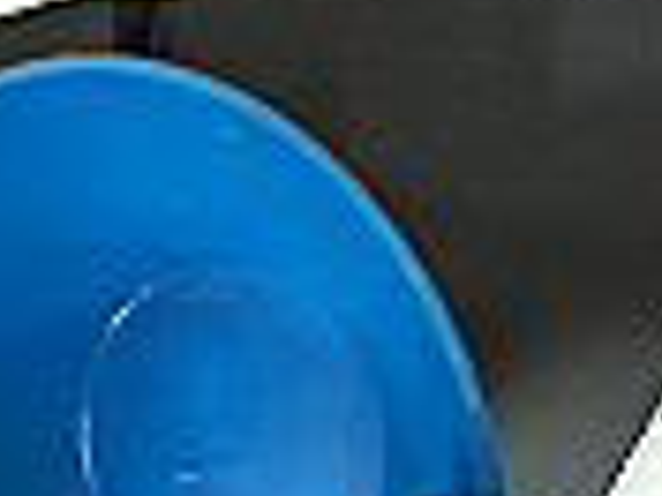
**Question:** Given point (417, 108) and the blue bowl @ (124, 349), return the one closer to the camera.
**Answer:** Closer: the blue bowl @ (124, 349)

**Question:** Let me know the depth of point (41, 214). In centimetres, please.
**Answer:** It's 16.7 cm away.

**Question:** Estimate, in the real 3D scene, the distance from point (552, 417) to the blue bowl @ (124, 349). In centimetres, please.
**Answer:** About 26.7 cm apart.

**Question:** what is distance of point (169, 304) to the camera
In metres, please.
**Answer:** It's 0.188 m away.

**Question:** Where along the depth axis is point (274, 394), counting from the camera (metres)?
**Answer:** Approximately 0.173 m.

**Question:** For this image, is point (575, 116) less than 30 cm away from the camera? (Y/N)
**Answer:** N

